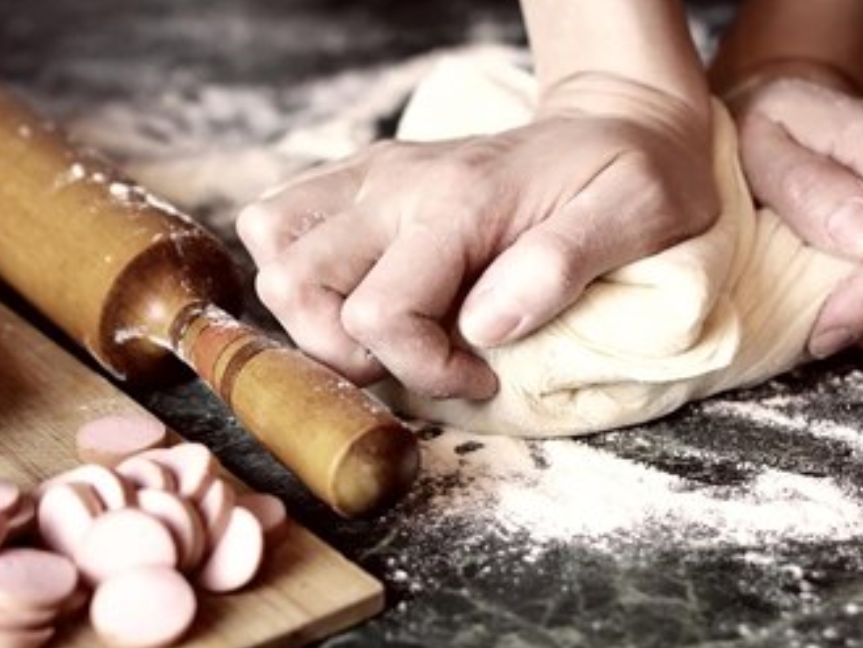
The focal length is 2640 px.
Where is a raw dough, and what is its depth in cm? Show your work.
Pixel: (633, 305)
Opposite edges: (402, 137), (780, 373)
Size in the image = √((780 - 402)² + (373 - 137)²) = 446 px
Real size ≈ 12.7 cm
Distance = focal length × real size / size in the image = 2640 × 12.7 / 446 = 75.2 cm
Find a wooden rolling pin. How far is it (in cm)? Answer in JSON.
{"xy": [85, 242], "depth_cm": 78.3}
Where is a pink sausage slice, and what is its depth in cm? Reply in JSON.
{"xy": [24, 581], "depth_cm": 66.1}
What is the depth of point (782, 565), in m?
0.70
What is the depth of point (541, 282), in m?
0.73
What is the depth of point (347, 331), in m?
0.73
